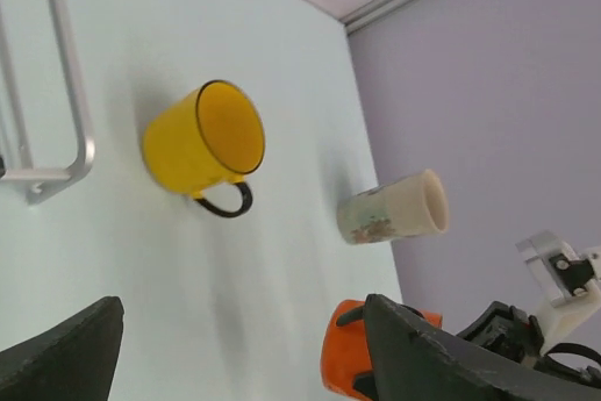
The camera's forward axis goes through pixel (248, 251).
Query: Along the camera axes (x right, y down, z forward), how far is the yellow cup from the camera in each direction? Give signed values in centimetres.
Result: (-3.7, -9.0, 38.0)
